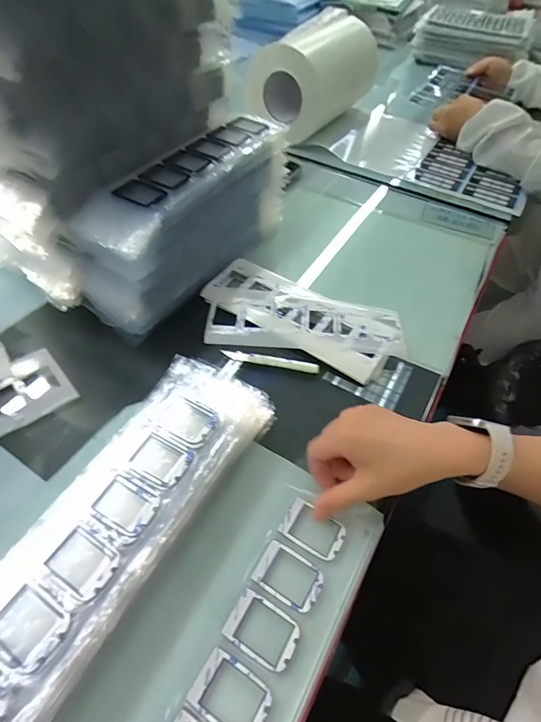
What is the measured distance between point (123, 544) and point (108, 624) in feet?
0.153

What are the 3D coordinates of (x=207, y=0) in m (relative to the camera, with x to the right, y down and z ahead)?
(-0.072, -0.416, 0.464)

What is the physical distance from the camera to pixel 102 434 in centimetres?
39.9

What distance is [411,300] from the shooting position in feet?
2.506

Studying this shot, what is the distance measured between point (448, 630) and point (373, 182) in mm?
691

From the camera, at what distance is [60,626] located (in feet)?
0.802

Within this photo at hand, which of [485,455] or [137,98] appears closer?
[485,455]

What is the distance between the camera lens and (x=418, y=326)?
801 mm

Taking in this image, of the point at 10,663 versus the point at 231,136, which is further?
the point at 231,136

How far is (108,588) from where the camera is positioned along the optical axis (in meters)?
0.260

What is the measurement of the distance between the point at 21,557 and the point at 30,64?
0.386m

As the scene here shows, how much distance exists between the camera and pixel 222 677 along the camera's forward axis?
27.8 cm

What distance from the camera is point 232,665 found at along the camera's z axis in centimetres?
28.3

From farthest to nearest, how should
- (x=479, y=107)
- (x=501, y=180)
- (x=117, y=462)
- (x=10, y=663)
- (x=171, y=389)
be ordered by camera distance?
(x=479, y=107) → (x=501, y=180) → (x=171, y=389) → (x=117, y=462) → (x=10, y=663)

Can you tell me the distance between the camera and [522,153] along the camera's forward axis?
0.789 metres

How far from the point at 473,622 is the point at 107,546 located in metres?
0.441

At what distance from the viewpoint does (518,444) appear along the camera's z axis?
1.172 ft

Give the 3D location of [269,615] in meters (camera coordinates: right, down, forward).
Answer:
(-0.001, 0.191, 0.303)

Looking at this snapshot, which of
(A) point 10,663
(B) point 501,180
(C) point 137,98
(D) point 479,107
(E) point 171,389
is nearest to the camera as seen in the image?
(A) point 10,663

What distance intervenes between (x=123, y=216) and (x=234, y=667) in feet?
1.287

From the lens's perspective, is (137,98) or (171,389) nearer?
(171,389)

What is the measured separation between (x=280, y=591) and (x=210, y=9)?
0.615 meters

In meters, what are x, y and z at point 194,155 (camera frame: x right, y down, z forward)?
(-0.088, -0.237, 0.466)
